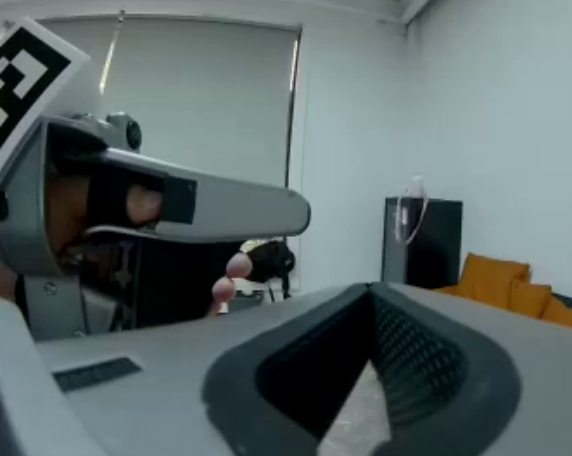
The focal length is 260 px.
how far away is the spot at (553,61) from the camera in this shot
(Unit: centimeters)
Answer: 57.2
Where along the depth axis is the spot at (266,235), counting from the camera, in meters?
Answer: 0.130
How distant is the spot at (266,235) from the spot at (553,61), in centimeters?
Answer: 141.2
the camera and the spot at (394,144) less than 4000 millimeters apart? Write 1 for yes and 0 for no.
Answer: 1
